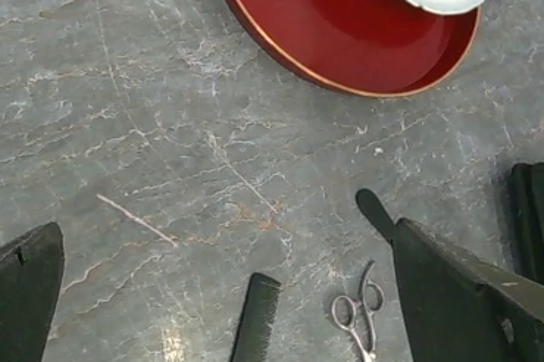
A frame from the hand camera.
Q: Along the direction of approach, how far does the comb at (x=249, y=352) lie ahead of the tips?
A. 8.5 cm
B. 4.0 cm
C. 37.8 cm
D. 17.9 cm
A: A
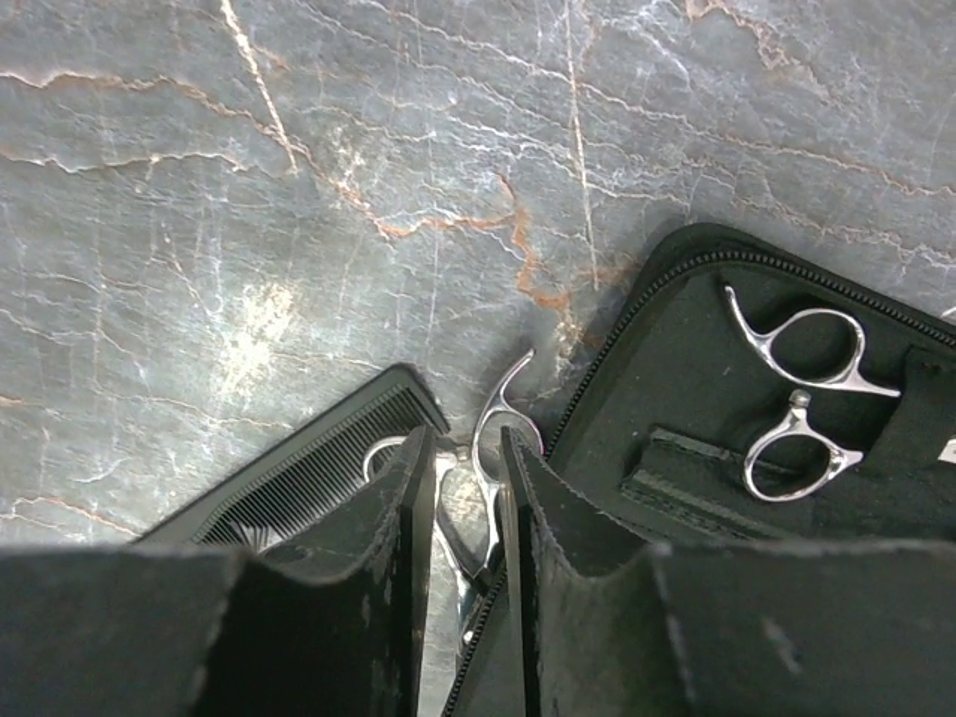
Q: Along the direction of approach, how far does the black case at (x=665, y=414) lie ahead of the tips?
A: 1.6 cm
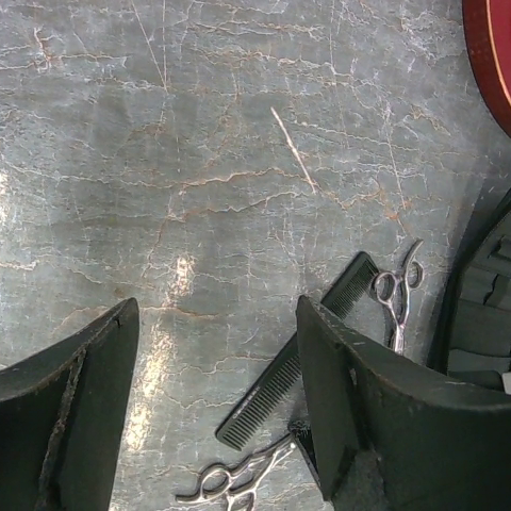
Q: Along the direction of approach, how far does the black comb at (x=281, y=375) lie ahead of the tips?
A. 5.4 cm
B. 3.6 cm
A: A
